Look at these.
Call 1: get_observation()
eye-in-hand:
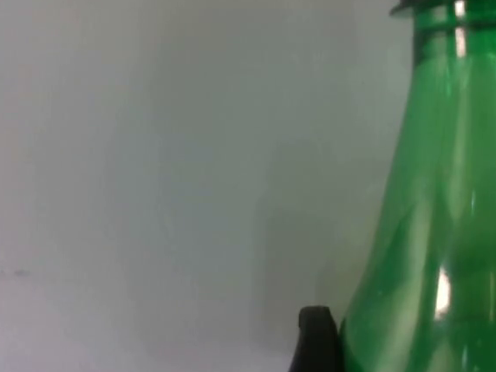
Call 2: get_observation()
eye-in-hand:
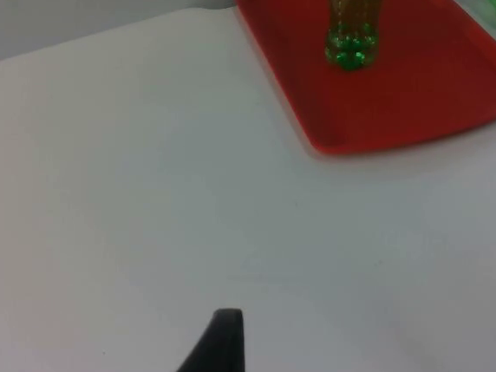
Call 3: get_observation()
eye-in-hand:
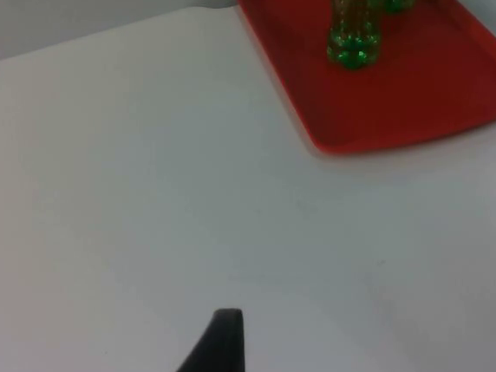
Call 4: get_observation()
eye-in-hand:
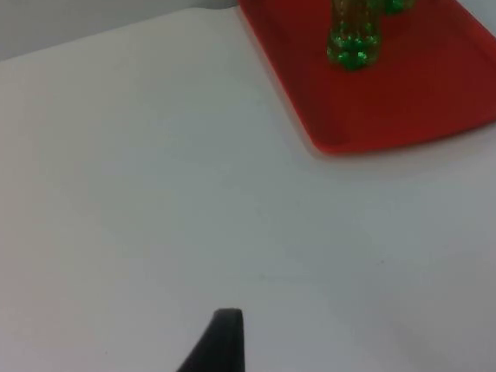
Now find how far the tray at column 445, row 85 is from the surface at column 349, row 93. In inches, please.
4.2
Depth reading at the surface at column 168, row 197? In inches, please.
20.6
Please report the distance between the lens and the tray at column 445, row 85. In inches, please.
23.5
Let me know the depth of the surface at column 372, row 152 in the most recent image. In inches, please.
21.3
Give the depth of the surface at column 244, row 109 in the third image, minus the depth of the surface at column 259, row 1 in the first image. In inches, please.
19.1
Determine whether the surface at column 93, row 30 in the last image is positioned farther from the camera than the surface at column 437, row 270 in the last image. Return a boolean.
true
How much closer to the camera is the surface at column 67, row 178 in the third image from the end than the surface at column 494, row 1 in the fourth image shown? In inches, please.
6.0
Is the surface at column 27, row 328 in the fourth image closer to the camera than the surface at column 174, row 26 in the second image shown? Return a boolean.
true
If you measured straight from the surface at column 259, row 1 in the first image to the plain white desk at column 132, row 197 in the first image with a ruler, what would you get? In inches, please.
2.0
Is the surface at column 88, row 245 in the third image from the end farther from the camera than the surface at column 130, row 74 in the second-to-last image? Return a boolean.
false
